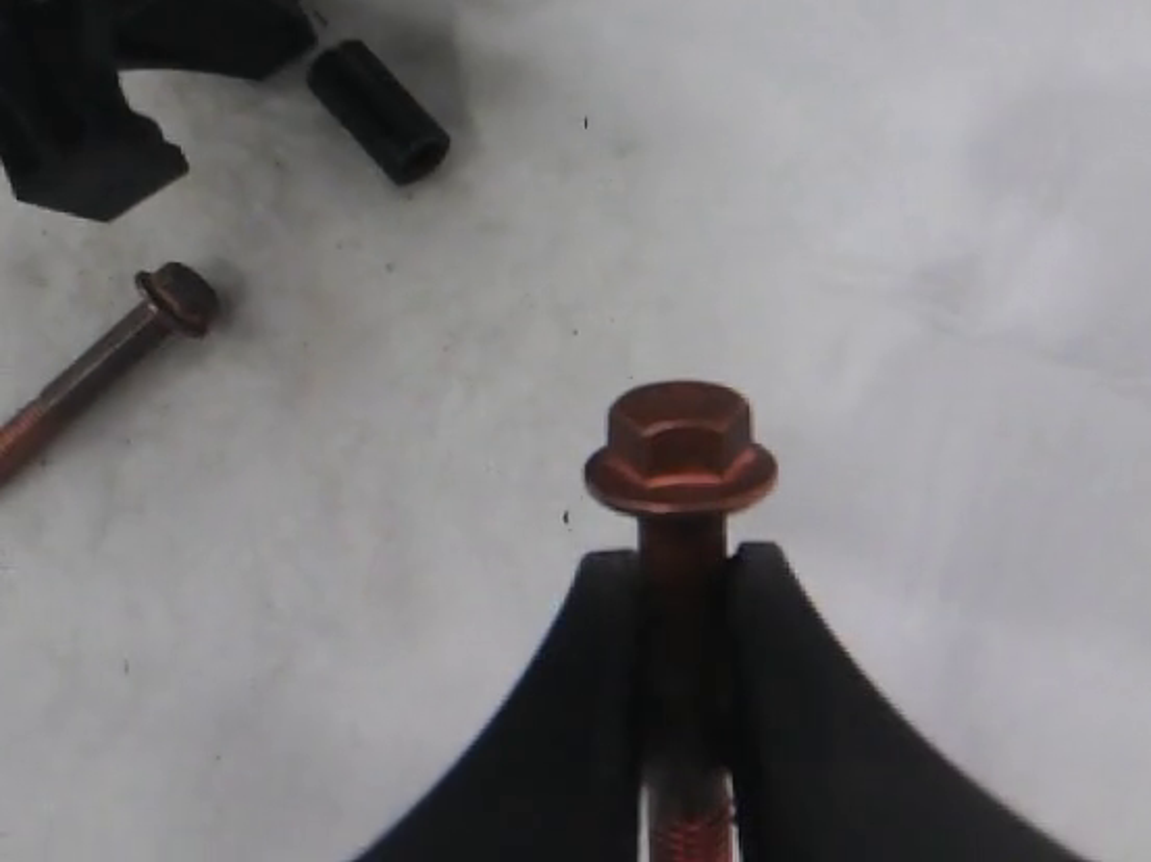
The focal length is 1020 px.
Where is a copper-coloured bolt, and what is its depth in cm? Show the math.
Position in the image: (679, 454)
Endpoints: (645, 769), (691, 383)
Apparent span = √((691 − 645)² + (769 − 383)²) = 389 px
Actual span ≈ 3.9 cm
Distance = focal length × actual span / apparent span = 1020 × 3.9 / 389 = 10.2 cm
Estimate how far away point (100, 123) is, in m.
0.178
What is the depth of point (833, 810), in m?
0.070
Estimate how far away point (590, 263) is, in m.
0.258
